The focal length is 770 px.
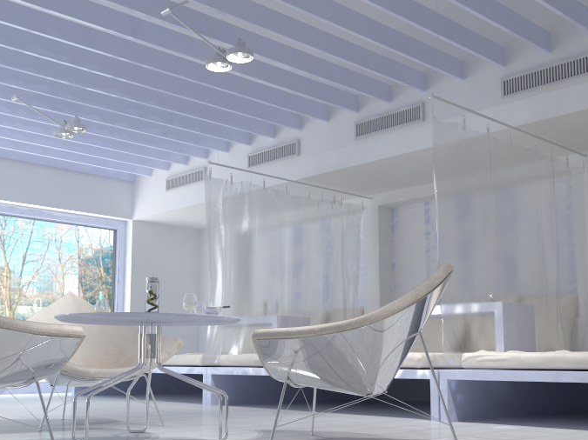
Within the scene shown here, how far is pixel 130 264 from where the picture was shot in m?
8.98

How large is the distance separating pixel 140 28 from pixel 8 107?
6.89 feet

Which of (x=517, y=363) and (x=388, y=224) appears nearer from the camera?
(x=517, y=363)

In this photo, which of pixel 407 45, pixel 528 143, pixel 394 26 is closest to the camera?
pixel 407 45

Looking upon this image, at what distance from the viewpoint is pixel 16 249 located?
9868 mm

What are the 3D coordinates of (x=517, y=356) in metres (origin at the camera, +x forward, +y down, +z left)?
(4.18, 0.74, -1.21)

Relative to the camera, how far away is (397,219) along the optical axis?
7725 millimetres

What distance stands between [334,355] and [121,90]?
3968mm

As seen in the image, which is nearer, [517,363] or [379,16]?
[517,363]

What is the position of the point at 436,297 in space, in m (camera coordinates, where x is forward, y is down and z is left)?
(3.19, 0.32, -0.59)

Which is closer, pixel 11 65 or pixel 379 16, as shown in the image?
pixel 11 65

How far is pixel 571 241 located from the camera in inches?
230

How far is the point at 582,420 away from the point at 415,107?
2.72 metres

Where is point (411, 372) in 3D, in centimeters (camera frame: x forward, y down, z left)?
(463, 92, -71)

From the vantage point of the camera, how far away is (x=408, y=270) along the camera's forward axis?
24.7ft

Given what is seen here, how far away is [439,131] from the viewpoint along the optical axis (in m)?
4.81

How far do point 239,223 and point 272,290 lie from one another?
0.65 m

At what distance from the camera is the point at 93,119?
684 cm

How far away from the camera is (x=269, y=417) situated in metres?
4.70

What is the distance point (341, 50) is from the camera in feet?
18.0

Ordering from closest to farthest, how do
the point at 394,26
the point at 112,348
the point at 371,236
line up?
the point at 112,348 → the point at 394,26 → the point at 371,236

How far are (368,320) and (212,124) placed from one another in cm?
472

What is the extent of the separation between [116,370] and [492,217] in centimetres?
263
